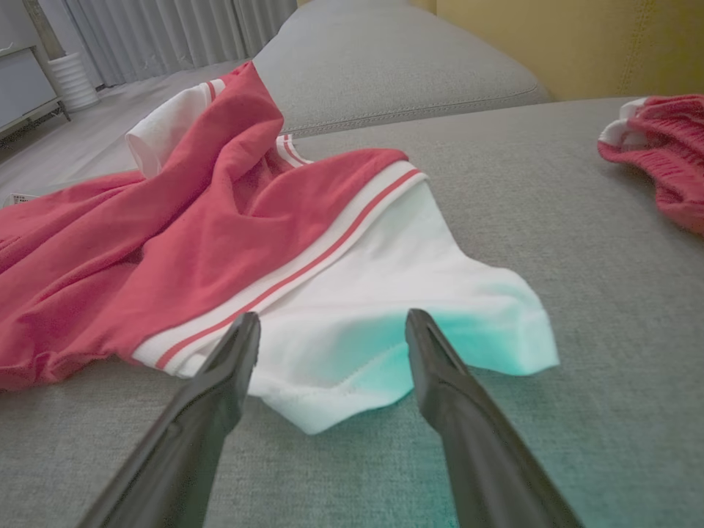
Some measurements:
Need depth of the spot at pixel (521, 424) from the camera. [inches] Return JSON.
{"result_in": 4.6}
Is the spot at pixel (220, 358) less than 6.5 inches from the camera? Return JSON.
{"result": true}
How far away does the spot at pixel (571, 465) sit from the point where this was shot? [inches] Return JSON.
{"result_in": 4.2}
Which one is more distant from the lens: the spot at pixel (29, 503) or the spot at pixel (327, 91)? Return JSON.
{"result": "spot at pixel (327, 91)"}
